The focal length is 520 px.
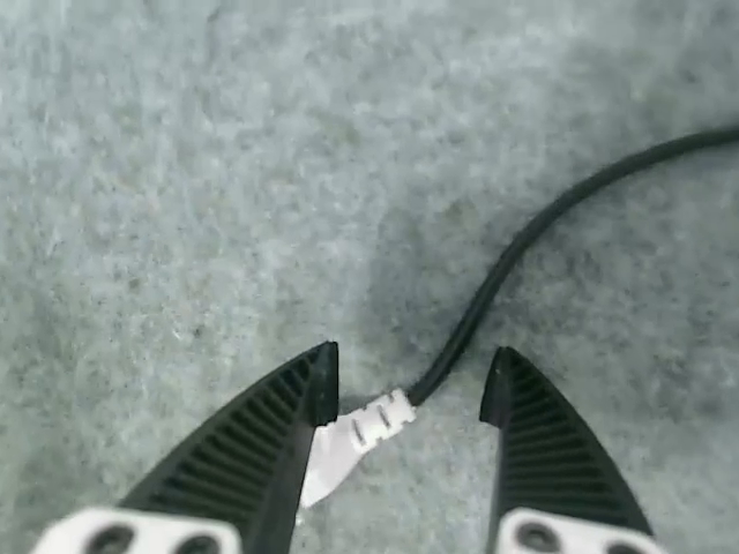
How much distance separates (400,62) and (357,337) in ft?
0.23

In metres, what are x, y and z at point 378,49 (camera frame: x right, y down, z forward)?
(-0.001, -0.056, 0.129)

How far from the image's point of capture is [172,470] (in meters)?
0.09

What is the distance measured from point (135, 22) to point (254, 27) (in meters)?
0.04

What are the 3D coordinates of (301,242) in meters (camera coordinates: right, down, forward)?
(-0.021, -0.009, 0.138)

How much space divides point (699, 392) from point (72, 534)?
0.12 meters

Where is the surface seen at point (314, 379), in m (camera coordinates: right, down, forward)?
(-0.015, 0.022, 0.114)

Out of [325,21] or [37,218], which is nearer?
[325,21]

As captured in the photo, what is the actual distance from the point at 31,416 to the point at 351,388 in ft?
0.37

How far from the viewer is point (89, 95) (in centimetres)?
15.6

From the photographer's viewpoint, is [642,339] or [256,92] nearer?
[642,339]

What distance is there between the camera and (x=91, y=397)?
6.35 inches

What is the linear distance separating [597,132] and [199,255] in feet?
0.35

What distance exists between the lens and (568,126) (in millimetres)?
116

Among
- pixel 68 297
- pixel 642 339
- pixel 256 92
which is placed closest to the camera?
pixel 642 339

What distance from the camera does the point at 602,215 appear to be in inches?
4.54

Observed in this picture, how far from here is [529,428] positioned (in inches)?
3.84

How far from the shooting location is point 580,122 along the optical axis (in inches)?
4.56

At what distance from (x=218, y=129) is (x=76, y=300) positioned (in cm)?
7.1

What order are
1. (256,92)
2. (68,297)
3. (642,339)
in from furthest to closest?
(68,297)
(256,92)
(642,339)

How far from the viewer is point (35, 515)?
17.0 cm

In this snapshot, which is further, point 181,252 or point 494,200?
point 181,252

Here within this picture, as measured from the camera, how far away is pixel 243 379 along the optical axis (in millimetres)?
145
